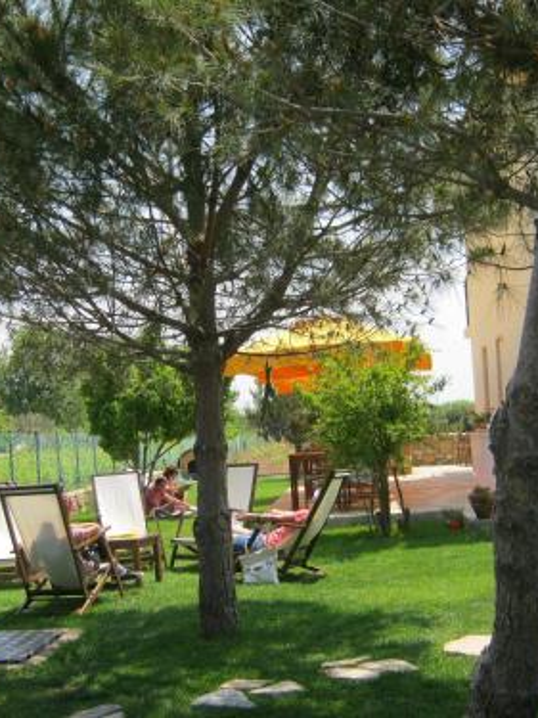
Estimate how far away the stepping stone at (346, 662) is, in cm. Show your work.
Endpoints: (320, 667), (372, 658)
Physical size ≈ 29.8 cm
Size in the image = √((372 − 320)² + (667 − 658)²) = 53 px
Focal length ≈ 1100 px
Depth = focal length × physical size / size in the image = 1100 × 29.8 / 53 = 618.5 cm
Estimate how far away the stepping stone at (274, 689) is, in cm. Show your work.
Endpoints: (251, 694), (302, 685)
Physical size ≈ 26.8 cm
Size in the image = √((302 − 251)² + (694 − 685)²) = 52 px
Depth = focal length × physical size / size in the image = 1100 × 26.8 / 52 = 566.9 cm
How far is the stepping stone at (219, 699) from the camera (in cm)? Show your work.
Endpoints: (191, 703), (255, 704)
Physical size ≈ 31.9 cm
Size in the image = √((255 − 191)² + (704 − 703)²) = 64 px
Depth = focal length × physical size / size in the image = 1100 × 31.9 / 64 = 548.3 cm
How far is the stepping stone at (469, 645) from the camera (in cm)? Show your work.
Endpoints: (443, 646), (487, 645)
Physical size ≈ 25.8 cm
Size in the image = √((487 − 443)² + (646 − 645)²) = 44 px
Depth = focal length × physical size / size in the image = 1100 × 25.8 / 44 = 645.0 cm
